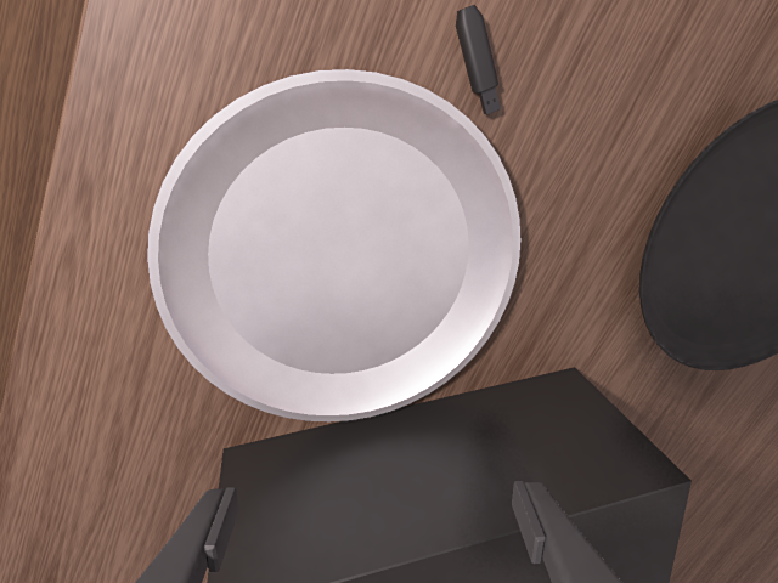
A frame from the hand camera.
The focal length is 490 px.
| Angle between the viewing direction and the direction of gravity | 27 deg |
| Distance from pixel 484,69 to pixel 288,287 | 156mm |
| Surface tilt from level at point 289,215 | 0 deg |
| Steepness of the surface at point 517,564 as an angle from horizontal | 0 deg |
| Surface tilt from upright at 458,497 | 0 deg |
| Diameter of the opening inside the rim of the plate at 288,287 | 194mm |
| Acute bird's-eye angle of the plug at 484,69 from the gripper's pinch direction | 70 deg |
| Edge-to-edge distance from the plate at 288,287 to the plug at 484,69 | 13mm |
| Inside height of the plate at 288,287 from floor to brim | 13mm |
